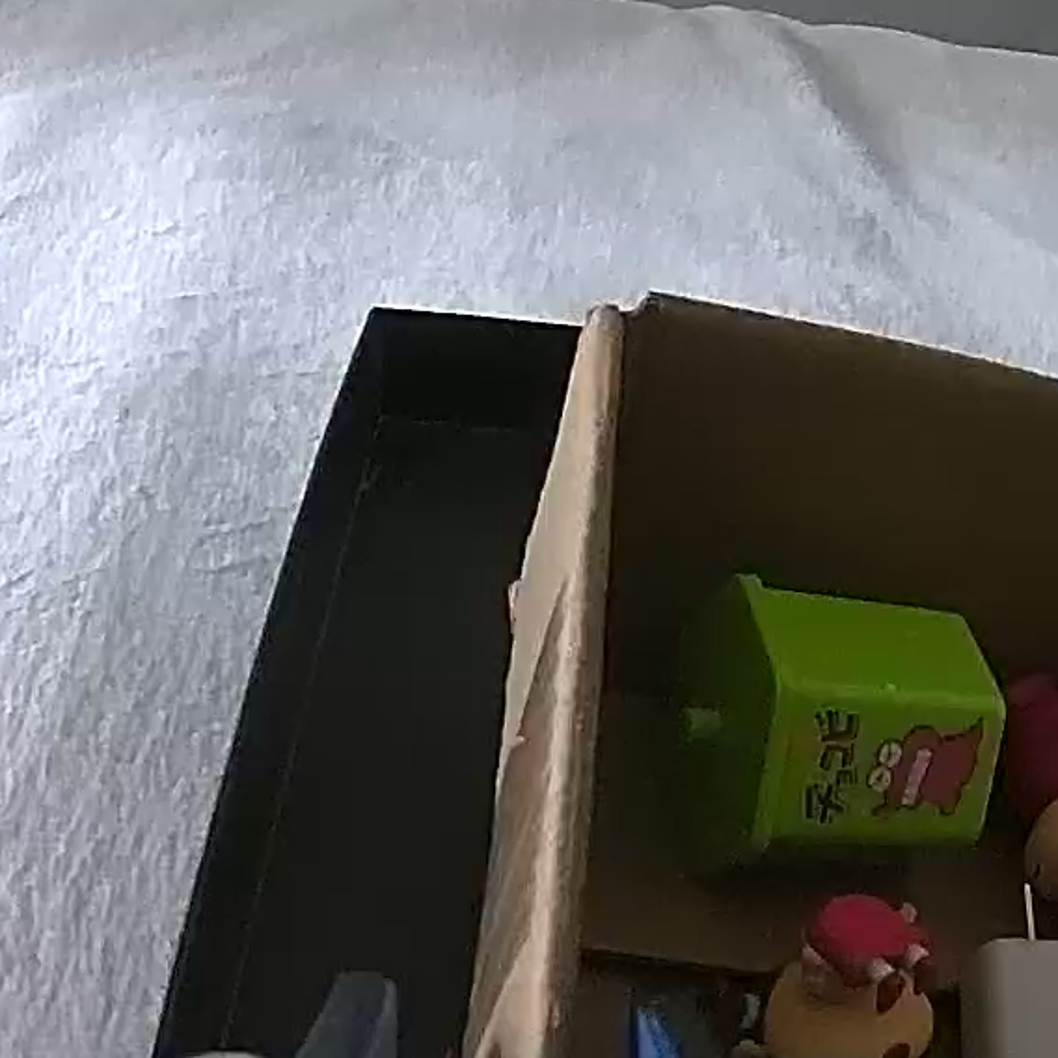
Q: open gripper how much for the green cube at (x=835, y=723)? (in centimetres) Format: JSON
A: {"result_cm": 6.0}
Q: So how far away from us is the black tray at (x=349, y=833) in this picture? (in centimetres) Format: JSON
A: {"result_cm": 27.5}
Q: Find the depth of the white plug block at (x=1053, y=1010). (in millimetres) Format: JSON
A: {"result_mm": 230}
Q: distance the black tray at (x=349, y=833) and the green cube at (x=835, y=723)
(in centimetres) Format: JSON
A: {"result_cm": 9.9}
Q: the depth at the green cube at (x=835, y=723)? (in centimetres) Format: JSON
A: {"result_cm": 23.6}
